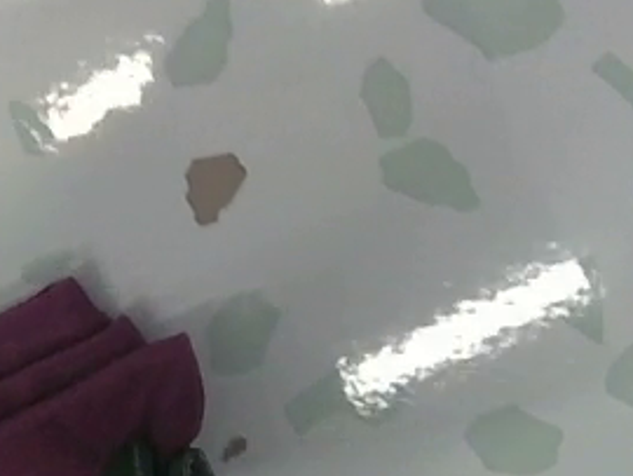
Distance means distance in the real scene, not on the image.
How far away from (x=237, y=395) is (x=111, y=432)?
2.1 centimetres

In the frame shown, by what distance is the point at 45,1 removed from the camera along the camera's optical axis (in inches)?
5.19

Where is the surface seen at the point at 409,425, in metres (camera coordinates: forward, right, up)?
(0.153, 0.015, -0.031)

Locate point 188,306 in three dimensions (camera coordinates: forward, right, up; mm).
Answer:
(144, -20, -11)

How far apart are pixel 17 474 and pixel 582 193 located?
0.099 m

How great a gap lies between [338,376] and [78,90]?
0.197 feet

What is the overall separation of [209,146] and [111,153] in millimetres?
15

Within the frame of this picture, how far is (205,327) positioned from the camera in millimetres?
145

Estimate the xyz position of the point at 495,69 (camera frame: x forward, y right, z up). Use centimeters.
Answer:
(14.2, 2.5, 2.4)

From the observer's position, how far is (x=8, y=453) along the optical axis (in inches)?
5.56

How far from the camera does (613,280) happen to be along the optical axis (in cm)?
15.1

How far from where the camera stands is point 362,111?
14.1 centimetres

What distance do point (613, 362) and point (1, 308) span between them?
0.098 m

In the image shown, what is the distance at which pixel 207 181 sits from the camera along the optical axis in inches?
5.52

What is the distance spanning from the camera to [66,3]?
13.2cm

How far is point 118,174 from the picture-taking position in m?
0.138

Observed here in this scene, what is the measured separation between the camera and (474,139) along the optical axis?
144mm
